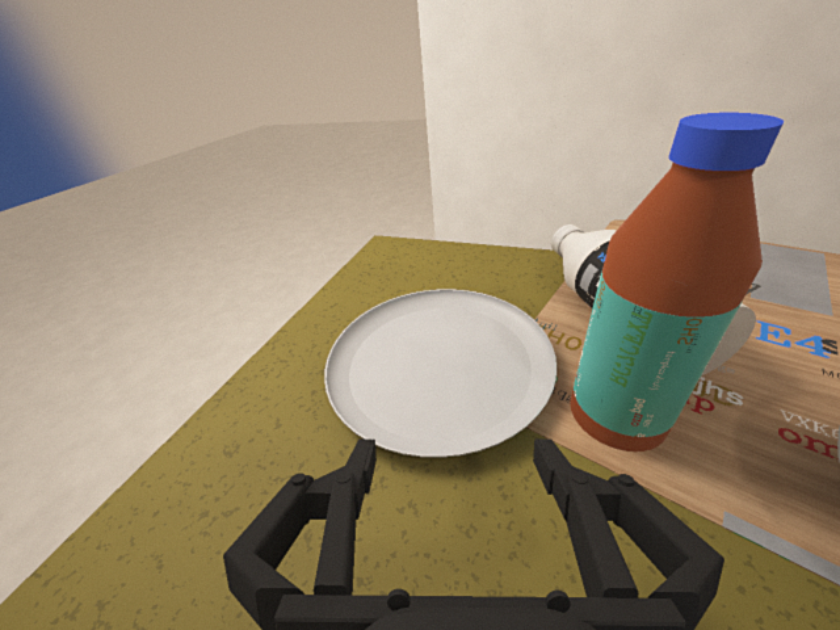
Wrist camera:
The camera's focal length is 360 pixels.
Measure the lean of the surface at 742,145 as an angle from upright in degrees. 0
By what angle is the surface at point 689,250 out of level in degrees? 65
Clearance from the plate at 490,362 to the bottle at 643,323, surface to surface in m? 0.011
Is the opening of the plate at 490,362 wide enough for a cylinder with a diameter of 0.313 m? No
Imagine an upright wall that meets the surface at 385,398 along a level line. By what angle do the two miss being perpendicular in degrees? 0
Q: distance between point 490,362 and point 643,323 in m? 0.125
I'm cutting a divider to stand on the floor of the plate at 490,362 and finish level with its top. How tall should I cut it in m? 0.010
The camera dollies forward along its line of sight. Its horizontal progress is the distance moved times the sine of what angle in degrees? 53
